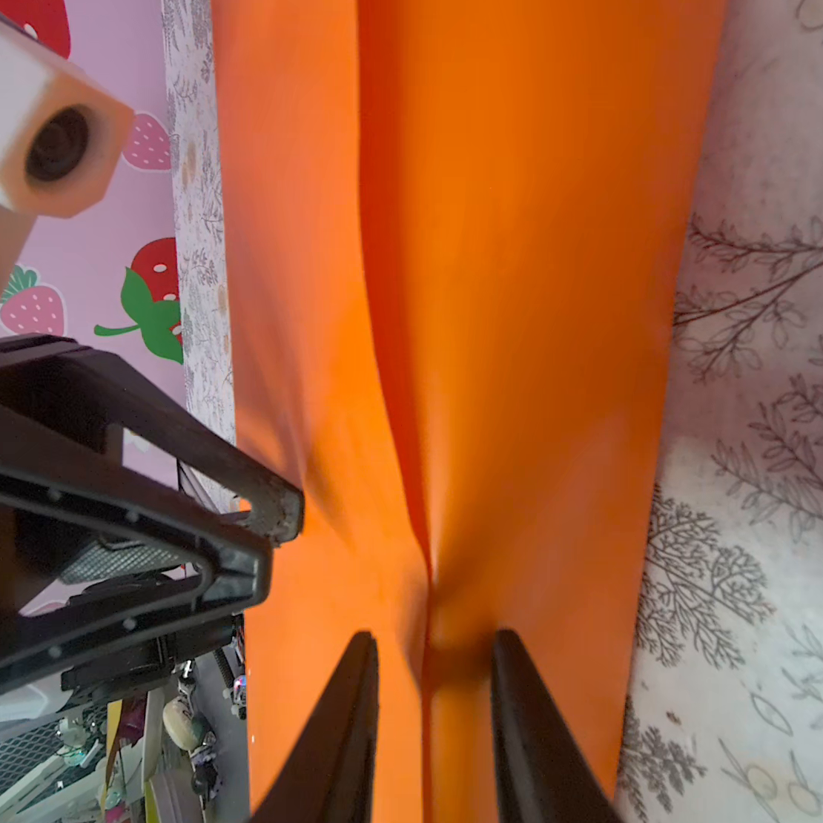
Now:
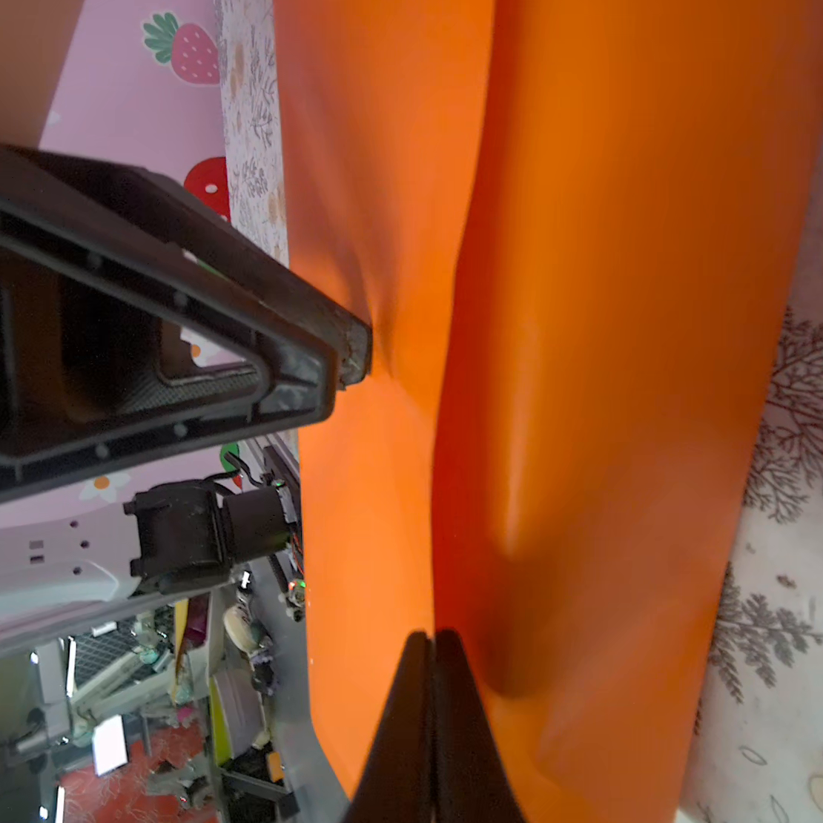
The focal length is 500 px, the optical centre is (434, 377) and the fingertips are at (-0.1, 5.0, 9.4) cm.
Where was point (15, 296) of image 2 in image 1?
out of view
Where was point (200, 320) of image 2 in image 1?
[148, 532]
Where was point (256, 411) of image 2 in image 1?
[199, 600]
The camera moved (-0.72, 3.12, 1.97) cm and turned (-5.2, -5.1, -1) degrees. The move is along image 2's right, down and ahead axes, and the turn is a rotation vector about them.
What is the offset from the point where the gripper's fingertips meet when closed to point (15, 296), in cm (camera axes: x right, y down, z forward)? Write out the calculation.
Match in image 1: out of view, so can't triangulate
Depth: about 9.4 cm
Right of the camera = (x - centre x) * depth / focal length = (15 - 434) * 9.4 / 500 = -7.9 cm
Down from the camera = (y - centre y) * depth / focal length = (296 - 377) * 9.4 / 500 = -1.5 cm
From the fingertips = (right, down, depth) - fingertips = (-7.9, -1.5, 9.4) - (-0.1, 5.0, 9.4) = (-7.8, -6.5, 0.0) cm
Between the fingers? no
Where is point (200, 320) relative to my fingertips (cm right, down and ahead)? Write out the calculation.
Match in image 1: (148, 532)
Lens distortion: small, but non-square pixels can throw off triangulation
Depth: about 9.7 cm
Right of the camera = (x - centre x) * depth / focal length = (200 - 434) * 9.7 / 500 = -4.5 cm
Down from the camera = (y - centre y) * depth / focal length = (320 - 377) * 9.7 / 500 = -1.1 cm
From the fingertips = (right, down, depth) - fingertips = (-4.5, -1.1, 9.7) - (-0.1, 5.0, 9.4) = (-4.4, -6.1, 0.3) cm
Between the fingers? no
